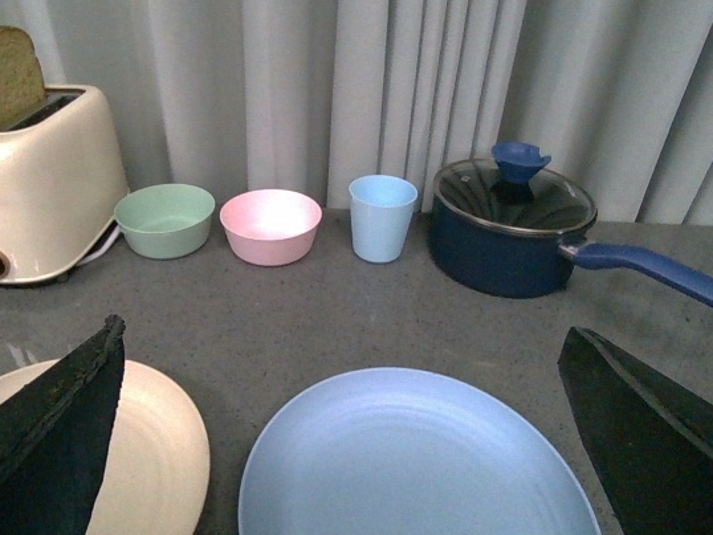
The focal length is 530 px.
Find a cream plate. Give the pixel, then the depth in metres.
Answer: (155,436), 0.39 m
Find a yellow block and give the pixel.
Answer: This image doesn't seem to have a yellow block in it.
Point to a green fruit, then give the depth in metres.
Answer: The camera can't see the green fruit from here.
